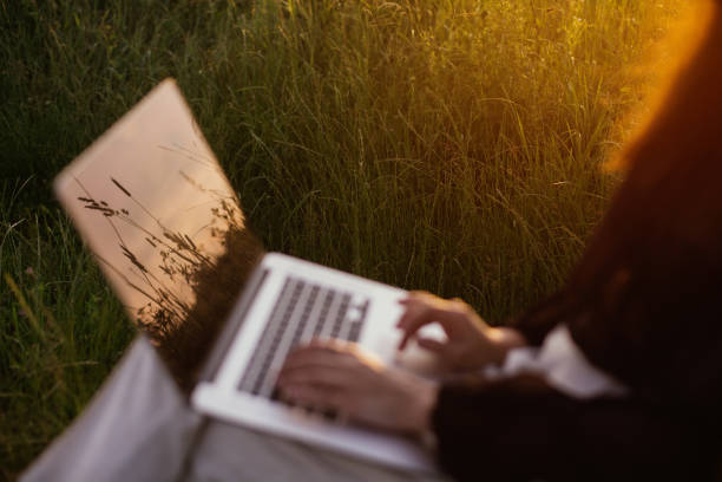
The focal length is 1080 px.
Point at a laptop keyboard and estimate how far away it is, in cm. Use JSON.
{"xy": [301, 326], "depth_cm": 83.7}
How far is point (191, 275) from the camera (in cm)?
95.8
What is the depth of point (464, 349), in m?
0.802
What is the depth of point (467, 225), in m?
1.210
